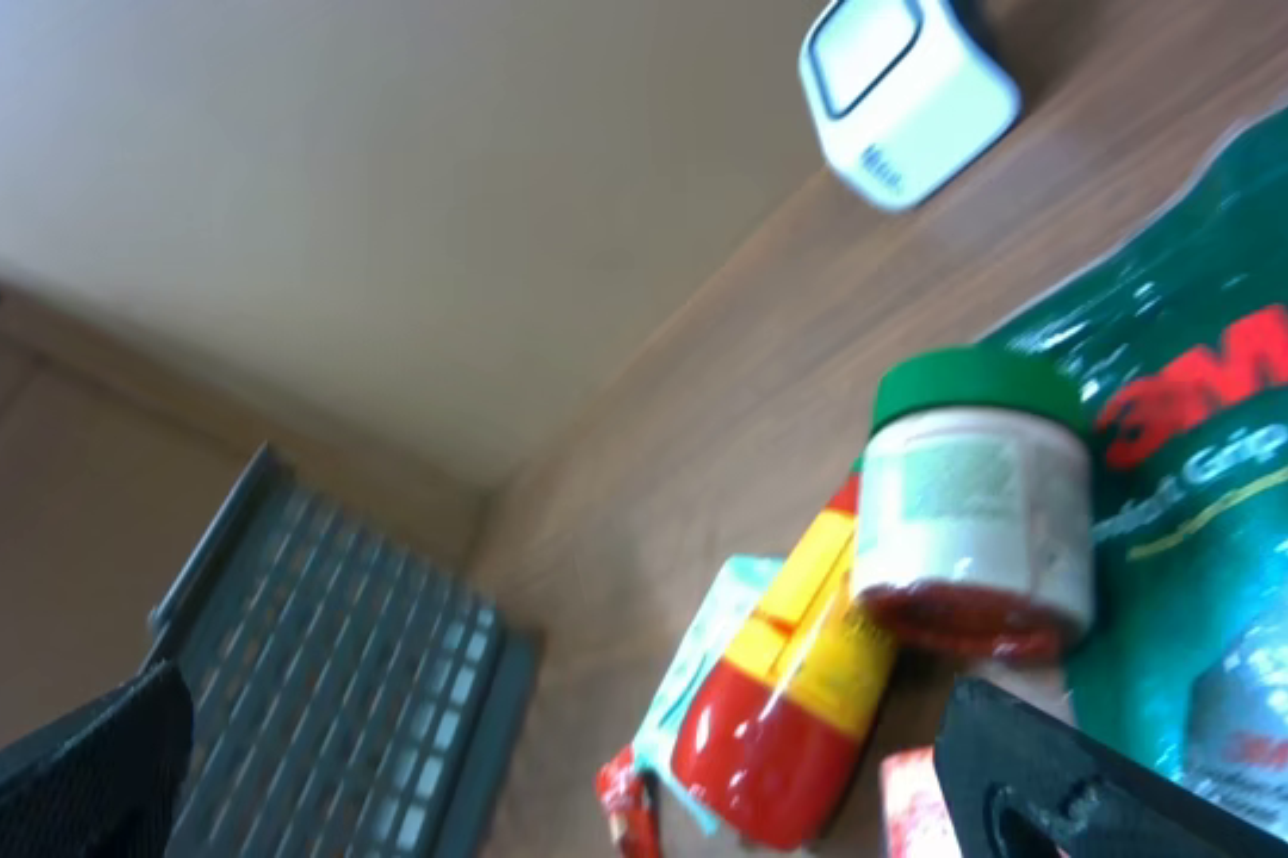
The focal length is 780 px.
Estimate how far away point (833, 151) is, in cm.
44.7
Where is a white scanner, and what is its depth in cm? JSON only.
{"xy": [914, 98], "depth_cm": 40.4}
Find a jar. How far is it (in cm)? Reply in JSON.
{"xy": [971, 556], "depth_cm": 21.6}
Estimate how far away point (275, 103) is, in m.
0.706
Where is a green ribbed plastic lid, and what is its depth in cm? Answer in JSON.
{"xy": [957, 377], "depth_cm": 24.3}
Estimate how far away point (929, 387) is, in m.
0.248
